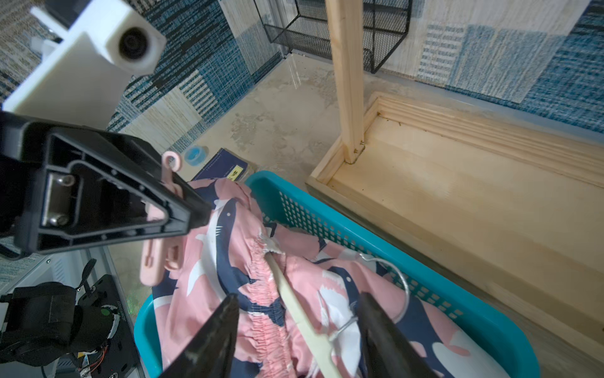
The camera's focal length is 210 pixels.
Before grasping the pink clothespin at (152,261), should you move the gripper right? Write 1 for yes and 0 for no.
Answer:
0
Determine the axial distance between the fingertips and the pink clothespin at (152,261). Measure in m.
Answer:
0.039
